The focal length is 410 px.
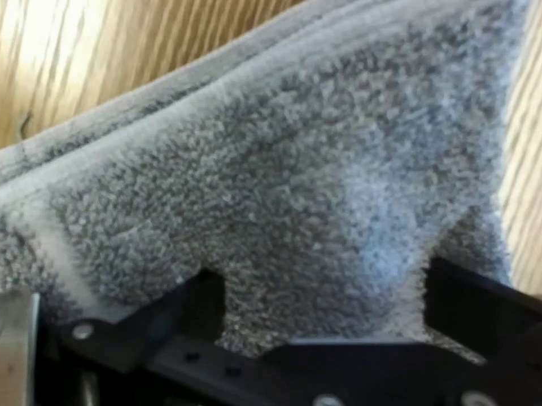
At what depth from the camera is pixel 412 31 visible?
11.6 cm

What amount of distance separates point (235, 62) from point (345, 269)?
71 mm

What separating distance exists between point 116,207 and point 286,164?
0.05 metres

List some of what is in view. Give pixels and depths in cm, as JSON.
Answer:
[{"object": "grey towel", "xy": [280, 186], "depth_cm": 12.5}]

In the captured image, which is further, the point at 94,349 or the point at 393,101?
the point at 393,101

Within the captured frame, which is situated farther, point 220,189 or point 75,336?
point 220,189

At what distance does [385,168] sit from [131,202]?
76 mm

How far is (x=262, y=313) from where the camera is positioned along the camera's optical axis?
0.14m

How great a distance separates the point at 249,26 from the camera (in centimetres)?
12.7

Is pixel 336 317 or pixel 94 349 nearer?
pixel 94 349

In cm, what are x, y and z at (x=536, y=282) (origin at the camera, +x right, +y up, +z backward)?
(10.0, -3.0, -16.6)

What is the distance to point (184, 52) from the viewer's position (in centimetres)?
12.4

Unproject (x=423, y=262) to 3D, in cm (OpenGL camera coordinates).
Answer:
(4.9, -1.9, -13.9)

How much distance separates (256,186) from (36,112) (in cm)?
6.9

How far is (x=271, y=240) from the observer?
130 mm

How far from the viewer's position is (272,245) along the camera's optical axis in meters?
0.13

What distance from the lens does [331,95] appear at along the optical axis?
0.12m

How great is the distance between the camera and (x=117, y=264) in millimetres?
124
